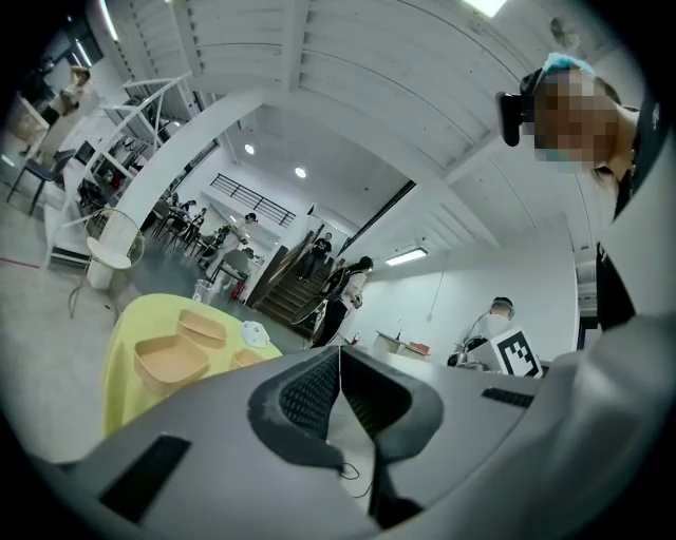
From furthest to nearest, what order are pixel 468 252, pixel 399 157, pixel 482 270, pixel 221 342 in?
1. pixel 468 252
2. pixel 482 270
3. pixel 399 157
4. pixel 221 342

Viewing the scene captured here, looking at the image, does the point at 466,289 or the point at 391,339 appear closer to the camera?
the point at 466,289

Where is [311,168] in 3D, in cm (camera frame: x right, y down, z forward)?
(-110.0, -416.4, 577.8)

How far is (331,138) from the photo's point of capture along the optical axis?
4269 mm

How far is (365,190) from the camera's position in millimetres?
5660

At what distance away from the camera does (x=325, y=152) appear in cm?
485.4

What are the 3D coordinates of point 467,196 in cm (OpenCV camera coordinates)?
(148.7, -84.8, 143.5)

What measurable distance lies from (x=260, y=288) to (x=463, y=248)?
3508 mm

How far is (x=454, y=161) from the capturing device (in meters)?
1.22

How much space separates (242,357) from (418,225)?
2.74 m

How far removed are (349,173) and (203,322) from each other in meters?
6.22

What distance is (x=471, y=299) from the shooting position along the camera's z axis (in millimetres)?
1681

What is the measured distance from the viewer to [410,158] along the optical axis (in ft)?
4.27

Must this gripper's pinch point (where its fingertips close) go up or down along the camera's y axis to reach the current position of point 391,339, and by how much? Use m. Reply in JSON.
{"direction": "down", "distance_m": 0.983}

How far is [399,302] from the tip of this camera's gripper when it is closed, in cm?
331.9

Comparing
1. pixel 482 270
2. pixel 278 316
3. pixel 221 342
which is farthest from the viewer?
pixel 278 316

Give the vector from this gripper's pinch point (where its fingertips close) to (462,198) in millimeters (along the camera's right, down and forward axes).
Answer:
(1354, -840, 1290)

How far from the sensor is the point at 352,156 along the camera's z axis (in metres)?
4.62

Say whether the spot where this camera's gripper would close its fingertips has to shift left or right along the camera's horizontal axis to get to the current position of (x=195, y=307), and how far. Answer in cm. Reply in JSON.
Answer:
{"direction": "left", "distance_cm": 56.6}

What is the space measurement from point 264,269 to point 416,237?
278.9 centimetres

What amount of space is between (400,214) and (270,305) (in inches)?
111.31

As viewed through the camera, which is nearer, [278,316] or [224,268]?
[224,268]

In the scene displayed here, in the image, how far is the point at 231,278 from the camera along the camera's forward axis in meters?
2.69

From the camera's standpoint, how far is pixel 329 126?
52.18 inches

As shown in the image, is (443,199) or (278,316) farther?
(278,316)

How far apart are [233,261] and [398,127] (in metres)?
2.65

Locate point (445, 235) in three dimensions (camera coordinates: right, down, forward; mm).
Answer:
(1722, -555, 2247)
